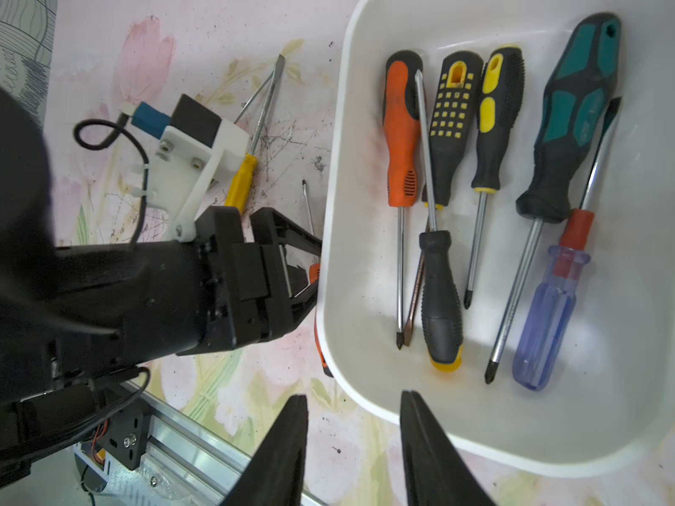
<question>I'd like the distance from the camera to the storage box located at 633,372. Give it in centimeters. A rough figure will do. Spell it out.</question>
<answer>Thirteen centimetres</answer>
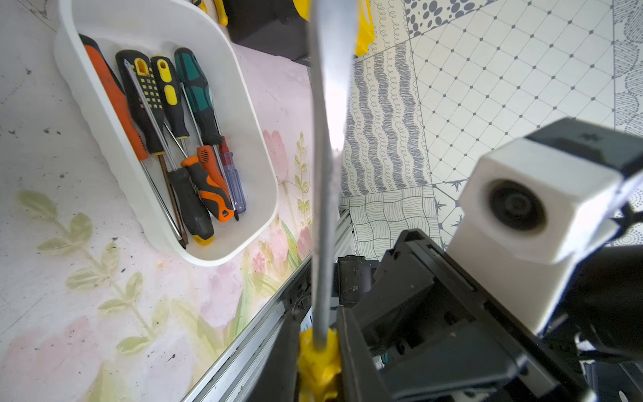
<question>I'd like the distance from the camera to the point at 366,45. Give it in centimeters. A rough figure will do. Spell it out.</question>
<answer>Fifty-five centimetres</answer>
